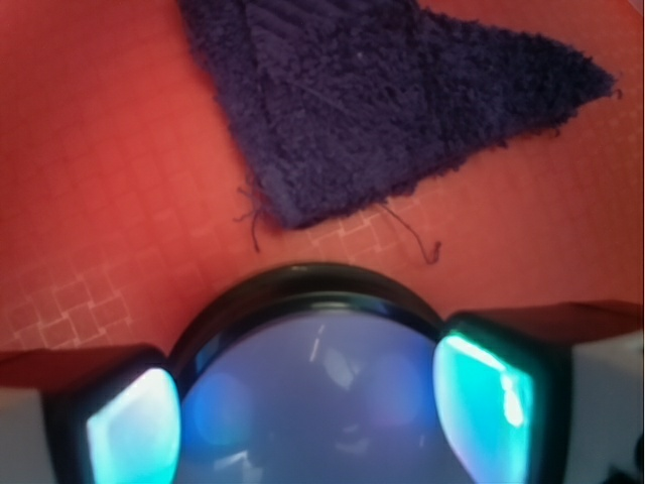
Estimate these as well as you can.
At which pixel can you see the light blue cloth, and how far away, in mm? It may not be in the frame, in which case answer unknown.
unknown
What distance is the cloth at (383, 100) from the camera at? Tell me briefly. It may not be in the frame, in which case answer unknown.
About 80 mm from the camera.
